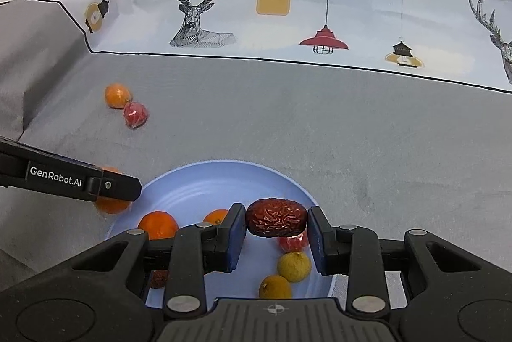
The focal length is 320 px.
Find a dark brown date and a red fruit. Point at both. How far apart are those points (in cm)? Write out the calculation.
Dark brown date: at (269, 216), depth ≈ 13.6 cm
Red fruit: at (136, 114), depth ≈ 37.4 cm
Gap in the image plane ≈ 18.9 cm
Depth gap = 37.4 − 13.6 = 23.8 cm
Distance = √(gap in the image plane² + depth gap²) = √(18.9² + 23.8²) = 30.4 cm
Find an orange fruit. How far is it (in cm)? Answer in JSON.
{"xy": [159, 224], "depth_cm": 25.3}
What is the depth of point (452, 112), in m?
0.390
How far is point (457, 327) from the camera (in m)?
0.045
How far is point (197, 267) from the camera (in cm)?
7.3
